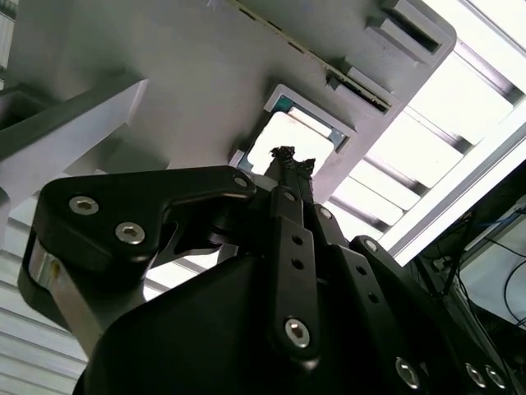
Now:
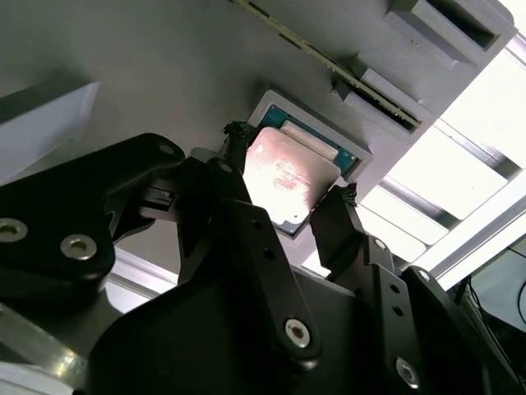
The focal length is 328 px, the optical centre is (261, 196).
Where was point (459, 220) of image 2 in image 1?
[429, 189]
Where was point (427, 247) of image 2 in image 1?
[404, 212]
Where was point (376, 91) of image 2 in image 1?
[358, 83]
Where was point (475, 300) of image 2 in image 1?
[463, 292]
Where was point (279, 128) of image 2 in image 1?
[287, 113]
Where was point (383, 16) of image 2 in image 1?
[363, 30]
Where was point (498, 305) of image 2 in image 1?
[486, 297]
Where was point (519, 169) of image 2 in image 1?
[472, 145]
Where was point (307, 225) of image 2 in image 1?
hidden
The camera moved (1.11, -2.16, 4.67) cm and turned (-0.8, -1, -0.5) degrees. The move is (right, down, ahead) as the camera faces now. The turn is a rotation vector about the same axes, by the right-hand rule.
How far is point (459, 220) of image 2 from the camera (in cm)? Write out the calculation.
In image 1: (429, 189)
Lens distortion: small
With the camera's turn undone = (429, 189) rotated by (0.8, 1, 0.5) degrees = (436, 186)
Parallax in y = 186 − 220 = -34 px
Pixels from centre = 186 − 196 = -10 px
Depth = (focal length × move down − pixels from centre × move ahead) ÷ parallax = (328 × (-2.16) − (-10) × 4.67) ÷ (-34) = (-708.48 − (-46.7)) ÷ (-34) = -661.78 ÷ (-34) = 19.5 cm
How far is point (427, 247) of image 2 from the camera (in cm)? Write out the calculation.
In image 1: (404, 212)
Lens distortion: small
With the camera's turn undone = (404, 212) rotated by (0.8, 1, 0.5) degrees = (411, 209)
Parallax in y = 209 − 247 = -38 px
Pixels from centre = 209 − 196 = 13 px
Depth = (focal length × move down − pixels from centre × move ahead) ÷ parallax = (328 × (-2.16) − 13 × 4.67) ÷ (-38) = (-708.48 − 60.71) ÷ (-38) = -769.19 ÷ (-38) = 20.2 cm
